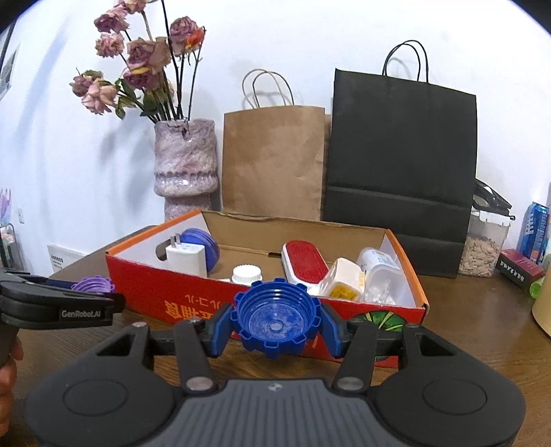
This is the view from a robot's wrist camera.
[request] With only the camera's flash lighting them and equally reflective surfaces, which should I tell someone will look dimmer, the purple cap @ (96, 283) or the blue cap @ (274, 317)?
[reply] the purple cap
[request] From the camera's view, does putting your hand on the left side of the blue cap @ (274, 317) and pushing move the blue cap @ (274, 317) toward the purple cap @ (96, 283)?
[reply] no
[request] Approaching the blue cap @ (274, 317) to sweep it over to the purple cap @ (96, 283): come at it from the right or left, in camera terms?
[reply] right
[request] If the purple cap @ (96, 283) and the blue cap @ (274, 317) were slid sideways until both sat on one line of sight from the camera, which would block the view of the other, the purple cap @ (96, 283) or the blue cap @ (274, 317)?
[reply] the blue cap
